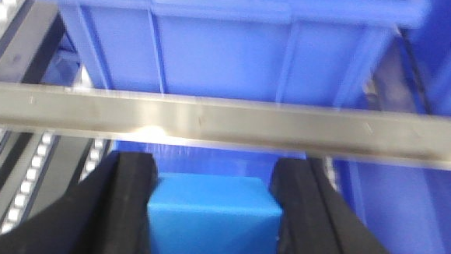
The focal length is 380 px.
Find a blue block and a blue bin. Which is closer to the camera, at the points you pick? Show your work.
Blue block: pixel (215, 224), depth ≈ 9.7 cm
Blue bin: pixel (283, 15), depth ≈ 33.9 cm
Comparison: 9.7 < 33.9
Closer: blue block
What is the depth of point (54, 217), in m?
0.080
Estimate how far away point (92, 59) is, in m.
0.437
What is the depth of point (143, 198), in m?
0.096
